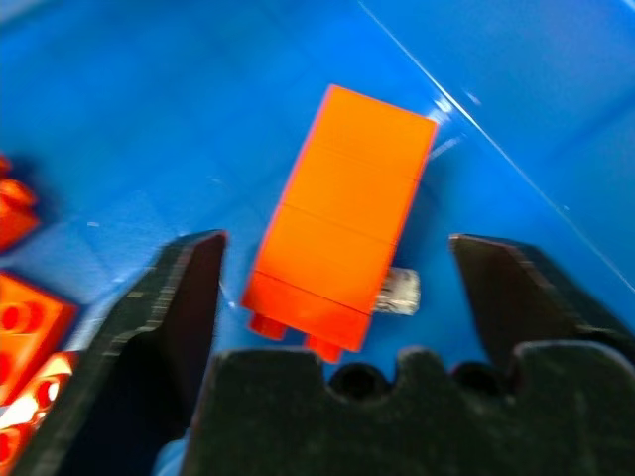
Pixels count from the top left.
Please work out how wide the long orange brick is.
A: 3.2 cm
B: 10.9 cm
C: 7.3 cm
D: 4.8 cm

A

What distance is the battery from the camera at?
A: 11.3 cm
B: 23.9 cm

A

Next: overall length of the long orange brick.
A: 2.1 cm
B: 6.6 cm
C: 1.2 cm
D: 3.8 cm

B

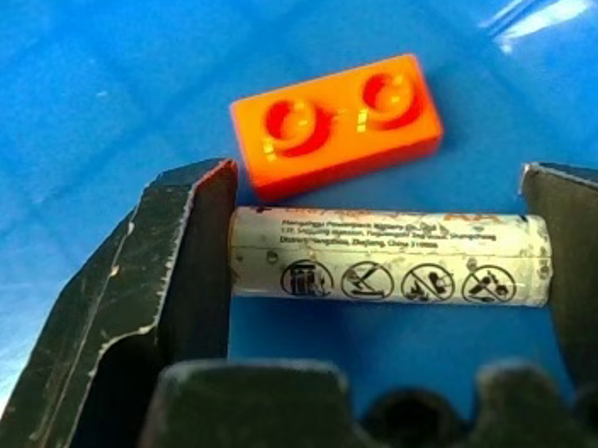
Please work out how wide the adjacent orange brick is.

1.7 cm

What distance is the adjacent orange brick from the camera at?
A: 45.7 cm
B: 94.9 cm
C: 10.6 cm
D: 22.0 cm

C

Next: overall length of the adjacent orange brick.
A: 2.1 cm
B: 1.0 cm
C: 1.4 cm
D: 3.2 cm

D

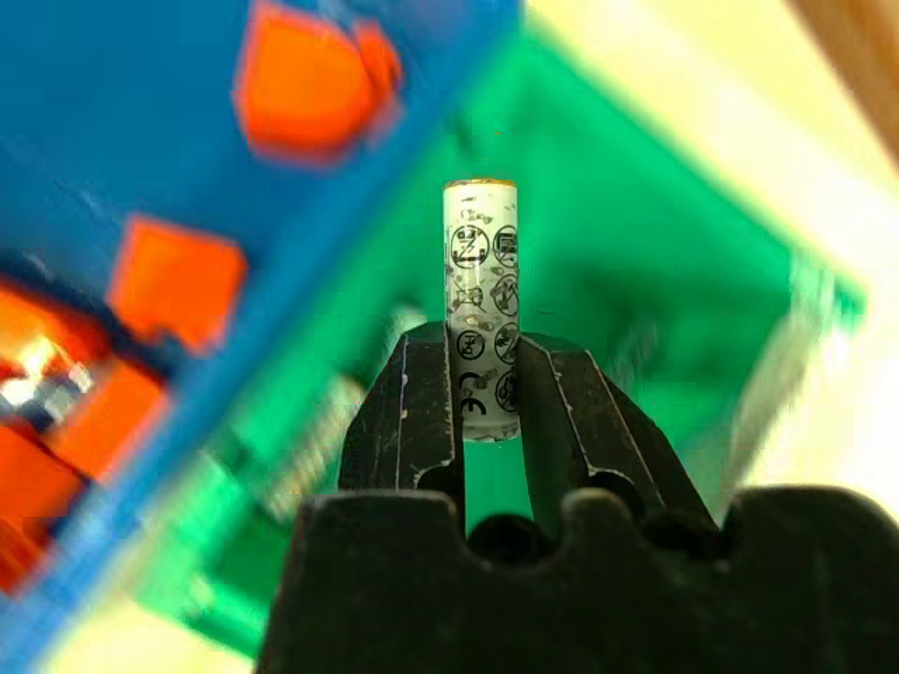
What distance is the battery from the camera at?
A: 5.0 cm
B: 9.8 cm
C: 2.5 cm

B

